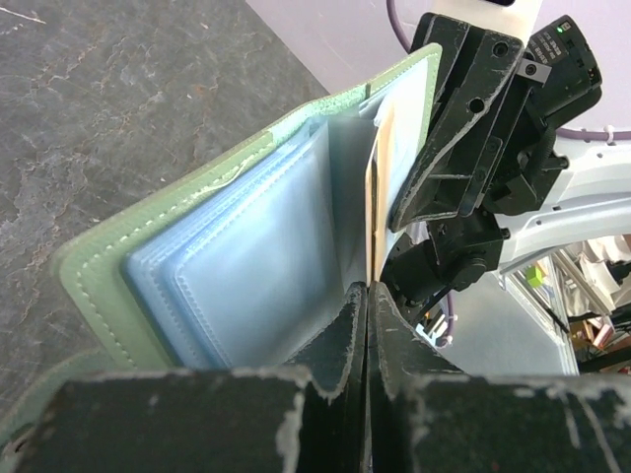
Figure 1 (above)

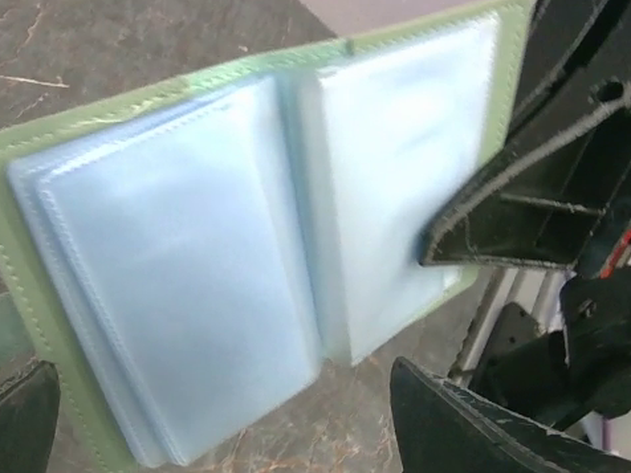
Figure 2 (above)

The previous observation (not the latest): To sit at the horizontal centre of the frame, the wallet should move right.
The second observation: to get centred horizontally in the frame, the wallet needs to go right.
